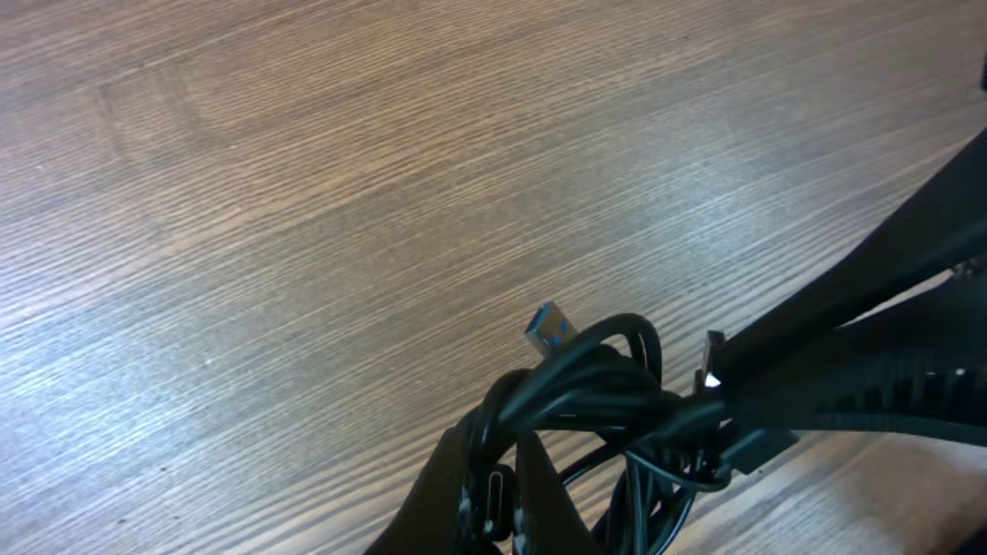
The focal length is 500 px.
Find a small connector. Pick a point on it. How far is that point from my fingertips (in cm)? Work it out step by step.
Where the fingertips would meet: pixel (489, 455), depth ≈ 9.5 cm
Small connector: pixel (549, 332), depth ≈ 11.9 cm
Forward = object depth - fingertip depth = 11.9 - 9.5 = 2.4 cm
Right of the fingertips ≈ 1.4 cm
Down from the fingertips ≈ -2.1 cm
Distance = sqrt(forward^2 + right^2 + down^2) = sqrt(2.4^2 + 1.4^2 + (-2.1)^2) = 3.5 cm
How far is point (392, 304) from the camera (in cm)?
26.3
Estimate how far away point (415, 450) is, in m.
0.258
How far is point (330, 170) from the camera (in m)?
0.265
